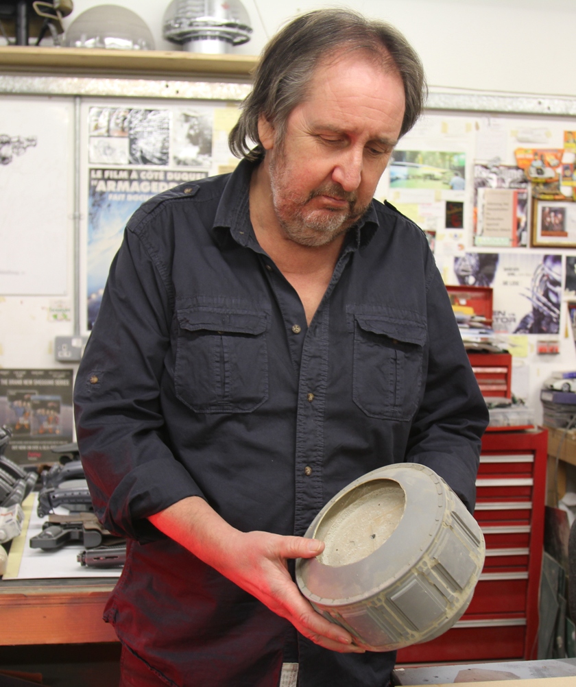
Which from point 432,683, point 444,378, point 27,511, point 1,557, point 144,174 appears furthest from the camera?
point 144,174

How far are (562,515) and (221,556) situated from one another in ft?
5.84

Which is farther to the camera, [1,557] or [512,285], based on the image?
[512,285]

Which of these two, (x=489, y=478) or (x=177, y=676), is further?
(x=489, y=478)

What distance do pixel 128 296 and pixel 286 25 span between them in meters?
0.57

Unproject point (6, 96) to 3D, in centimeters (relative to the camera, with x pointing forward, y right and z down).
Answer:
(240, -105, -92)

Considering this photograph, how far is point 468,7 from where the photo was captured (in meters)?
2.57

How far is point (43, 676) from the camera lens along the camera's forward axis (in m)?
2.04

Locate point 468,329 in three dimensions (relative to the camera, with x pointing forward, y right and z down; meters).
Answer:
(2.35, 0.66, -0.05)

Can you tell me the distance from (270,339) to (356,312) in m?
0.16

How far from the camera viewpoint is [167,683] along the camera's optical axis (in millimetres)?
1108

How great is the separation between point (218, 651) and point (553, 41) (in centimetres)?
262

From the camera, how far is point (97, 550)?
5.36ft

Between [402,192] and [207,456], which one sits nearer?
[207,456]

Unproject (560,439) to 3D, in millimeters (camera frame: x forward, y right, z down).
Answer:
(2506, 1059, 371)

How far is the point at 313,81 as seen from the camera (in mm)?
1042

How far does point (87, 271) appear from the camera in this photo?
2.48 m

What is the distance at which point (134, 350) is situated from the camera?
105 cm

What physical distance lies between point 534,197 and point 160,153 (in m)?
1.53

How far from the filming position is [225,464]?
1.07m

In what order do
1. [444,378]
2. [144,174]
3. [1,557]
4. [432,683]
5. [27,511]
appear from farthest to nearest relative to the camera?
[144,174]
[27,511]
[1,557]
[444,378]
[432,683]

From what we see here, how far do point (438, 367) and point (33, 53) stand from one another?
186cm

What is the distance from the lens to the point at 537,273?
2.70 m
